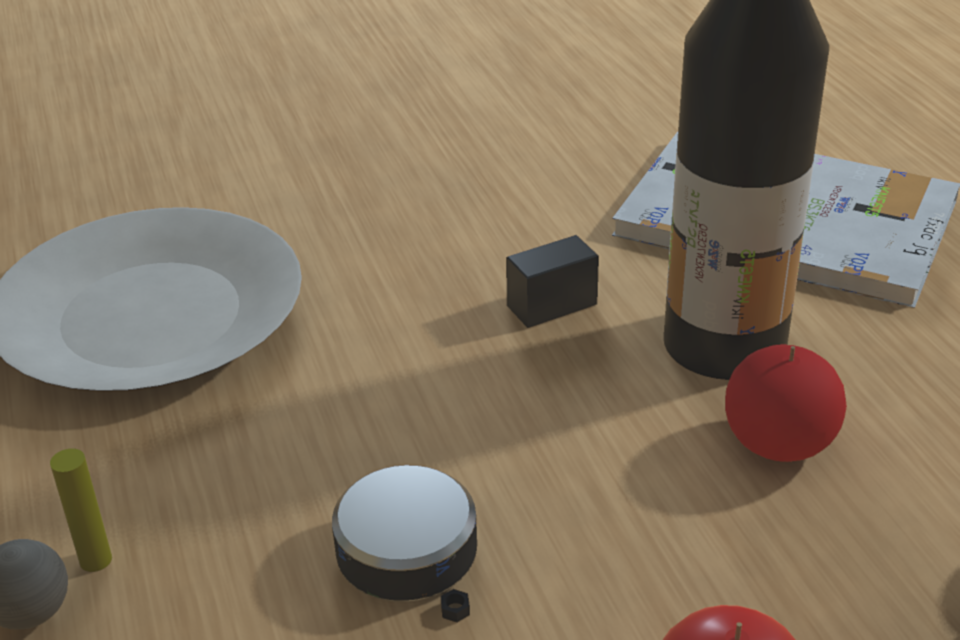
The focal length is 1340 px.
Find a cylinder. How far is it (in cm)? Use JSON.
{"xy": [81, 509], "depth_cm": 77.3}
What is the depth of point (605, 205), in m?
1.12
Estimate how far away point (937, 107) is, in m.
1.24
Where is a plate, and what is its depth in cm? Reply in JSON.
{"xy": [145, 298], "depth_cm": 102.1}
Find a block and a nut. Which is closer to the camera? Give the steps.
Block: at (552, 280), depth ≈ 96.9 cm
Nut: at (453, 599), depth ≈ 77.4 cm
Comparison: 77.4 < 96.9
Closer to the camera: nut
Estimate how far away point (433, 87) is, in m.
1.29
